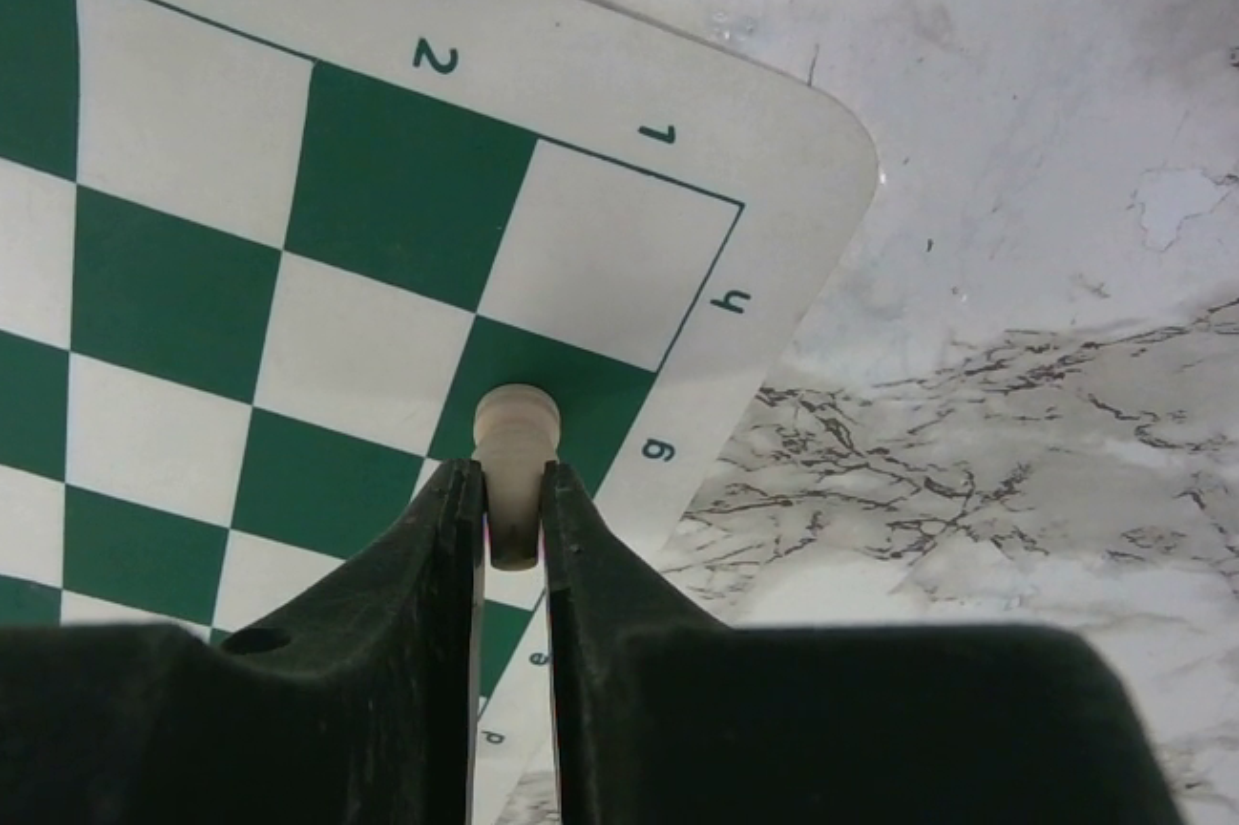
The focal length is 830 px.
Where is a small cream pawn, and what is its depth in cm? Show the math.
Position in the image: (518, 415)
Edge pixels: (517, 386), (517, 570)
Size in the image = 570 - 386 = 184 px
True size: about 3.6 cm
Distance from the camera = focal length * true size / size in the image = 830 * 3.6 / 184 = 16.2 cm
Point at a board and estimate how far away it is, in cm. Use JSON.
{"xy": [176, 214], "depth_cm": 14.7}
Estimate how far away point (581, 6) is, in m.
0.126
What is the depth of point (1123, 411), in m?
0.166
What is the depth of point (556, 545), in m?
0.101
